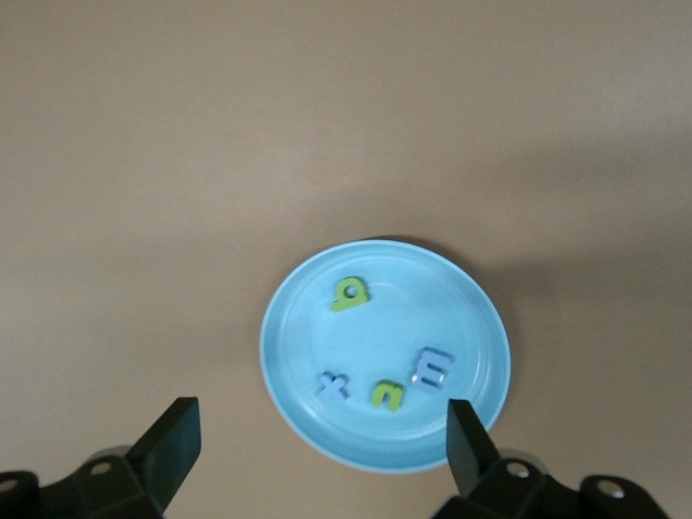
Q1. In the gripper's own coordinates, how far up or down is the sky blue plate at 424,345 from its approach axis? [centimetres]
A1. 2.1 down

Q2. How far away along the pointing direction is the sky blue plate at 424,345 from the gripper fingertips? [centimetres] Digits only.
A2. 18.0

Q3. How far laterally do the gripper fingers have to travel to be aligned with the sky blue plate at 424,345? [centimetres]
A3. 7.2 to the right

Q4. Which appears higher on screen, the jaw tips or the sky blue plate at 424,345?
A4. the sky blue plate at 424,345

